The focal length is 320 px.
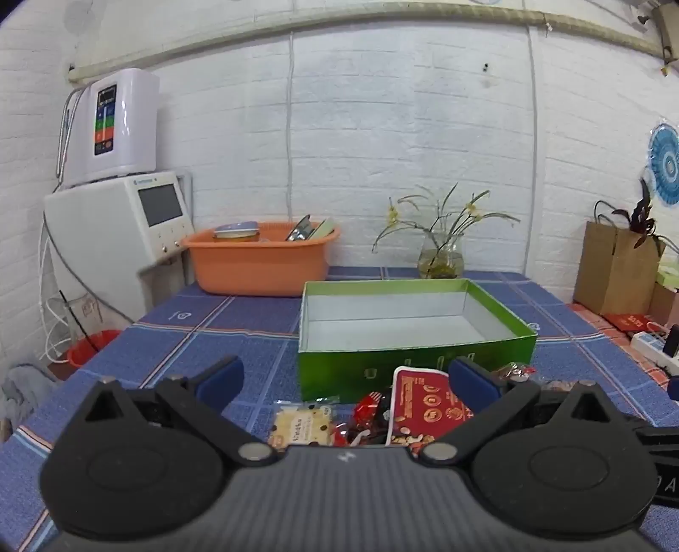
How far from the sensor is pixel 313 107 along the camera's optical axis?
0.717 m

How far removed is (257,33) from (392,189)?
579 millimetres

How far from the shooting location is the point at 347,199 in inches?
31.19

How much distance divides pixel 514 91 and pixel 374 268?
63.9 cm

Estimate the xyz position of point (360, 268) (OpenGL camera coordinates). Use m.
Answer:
(0.028, 0.034, -0.814)

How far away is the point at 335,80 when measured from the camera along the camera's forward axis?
68.9 centimetres

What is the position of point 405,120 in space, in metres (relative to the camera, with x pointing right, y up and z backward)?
(0.141, 0.408, -0.716)

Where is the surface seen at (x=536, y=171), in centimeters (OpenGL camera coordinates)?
(51.3, 30.5, -72.1)

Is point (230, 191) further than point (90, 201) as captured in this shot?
Yes

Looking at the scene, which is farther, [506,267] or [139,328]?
[506,267]

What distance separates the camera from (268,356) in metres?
0.417

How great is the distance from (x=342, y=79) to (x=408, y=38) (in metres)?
0.217

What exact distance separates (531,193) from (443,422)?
0.764m

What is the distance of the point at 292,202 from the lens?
80.2 cm

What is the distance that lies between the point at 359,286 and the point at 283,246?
155 mm

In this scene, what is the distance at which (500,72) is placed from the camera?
645mm

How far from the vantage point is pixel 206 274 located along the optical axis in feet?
1.974

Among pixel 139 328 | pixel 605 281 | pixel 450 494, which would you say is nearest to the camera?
pixel 450 494

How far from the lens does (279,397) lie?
338mm

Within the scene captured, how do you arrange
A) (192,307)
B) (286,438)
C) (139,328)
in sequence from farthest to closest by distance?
1. (192,307)
2. (139,328)
3. (286,438)

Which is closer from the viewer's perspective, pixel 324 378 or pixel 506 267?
pixel 324 378

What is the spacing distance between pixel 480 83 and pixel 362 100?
325mm

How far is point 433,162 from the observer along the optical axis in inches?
29.40
